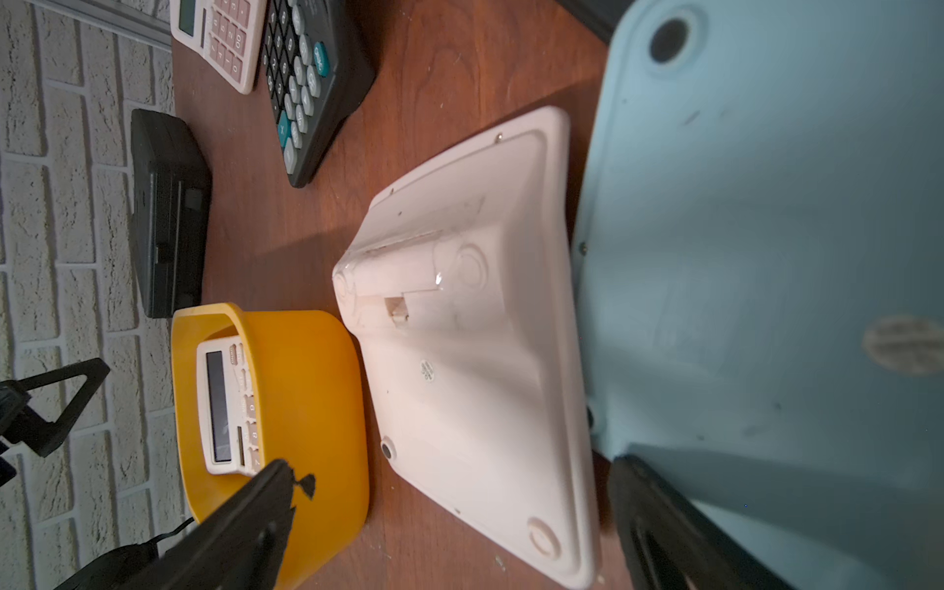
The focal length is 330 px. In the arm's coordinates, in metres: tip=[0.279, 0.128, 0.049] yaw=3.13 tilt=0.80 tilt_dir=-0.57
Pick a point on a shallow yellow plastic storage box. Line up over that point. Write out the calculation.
Shallow yellow plastic storage box: pixel (300, 347)
Spot straight below the gripper: (490, 453)
Gap right in the picture ~ -0.126 m
Gap up in the picture ~ 0.014 m
Picture right, in the arm's axes = (cos(yaw), sin(yaw)) = (cos(3.13), sin(3.13)) = (-1.000, 0.012)
Picture up, in the arm's axes = (-sin(yaw), cos(yaw)) = (-0.012, -1.000)
Move = gap right * picture right + gap up * picture up = -0.126 * (-1.000, 0.012) + 0.014 * (-0.012, -1.000) = (0.126, -0.016) m
New position = tip + move = (0.279, 0.128) + (0.126, -0.016) = (0.405, 0.112) m
Distance to move = sqrt(0.126**2 + (-0.016)**2) = 0.127 m
Lined up before moving (within 0.02 m)? 0.127 >= 0.02, so no
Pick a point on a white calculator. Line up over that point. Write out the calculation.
White calculator: pixel (218, 27)
Spot straight below the gripper: (490, 453)
Gap right in the picture ~ -0.327 m
Gap up in the picture ~ 0.263 m
Picture right, in the arm's axes = (cos(yaw), sin(yaw)) = (cos(3.13), sin(3.13)) = (-1.000, 0.012)
Picture up, in the arm's axes = (-sin(yaw), cos(yaw)) = (-0.012, -1.000)
Move = gap right * picture right + gap up * picture up = -0.327 * (-1.000, 0.012) + 0.263 * (-0.012, -1.000) = (0.324, -0.267) m
New position = tip + move = (0.279, 0.128) + (0.324, -0.267) = (0.603, -0.139) m
Distance to move = sqrt(0.324**2 + (-0.267)**2) = 0.420 m
Lined up before moving (within 0.02 m)? 0.420 >= 0.02, so no
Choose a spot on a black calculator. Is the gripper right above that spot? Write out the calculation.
Black calculator: pixel (319, 72)
Spot straight below the gripper: (490, 453)
Gap right in the picture ~ -0.116 m
Gap up in the picture ~ 0.151 m
Picture right, in the arm's axes = (cos(yaw), sin(yaw)) = (cos(3.13), sin(3.13)) = (-1.000, 0.012)
Picture up, in the arm's axes = (-sin(yaw), cos(yaw)) = (-0.012, -1.000)
Move = gap right * picture right + gap up * picture up = -0.116 * (-1.000, 0.012) + 0.151 * (-0.012, -1.000) = (0.114, -0.152) m
New position = tip + move = (0.279, 0.128) + (0.114, -0.152) = (0.393, -0.024) m
Distance to move = sqrt(0.114**2 + (-0.152)**2) = 0.190 m
Lined up (within 0.02 m)? 0.190 >= 0.02, so no
